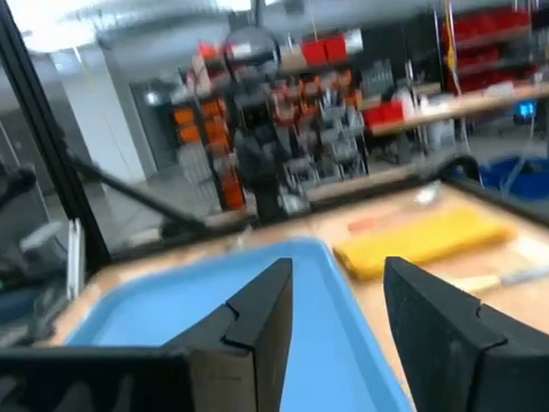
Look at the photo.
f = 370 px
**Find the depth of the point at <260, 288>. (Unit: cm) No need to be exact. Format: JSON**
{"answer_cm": 8}

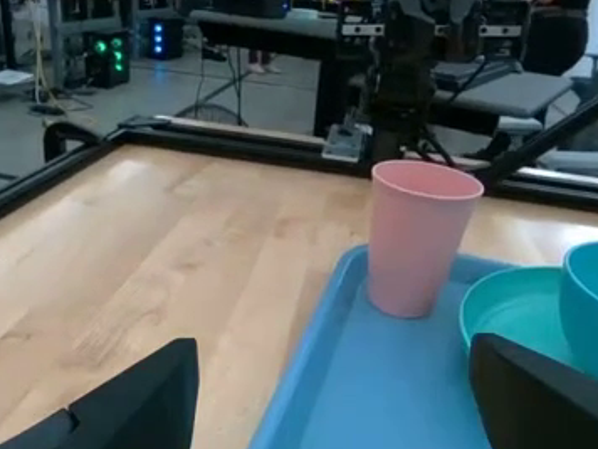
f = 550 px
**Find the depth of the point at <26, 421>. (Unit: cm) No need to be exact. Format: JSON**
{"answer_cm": 29}

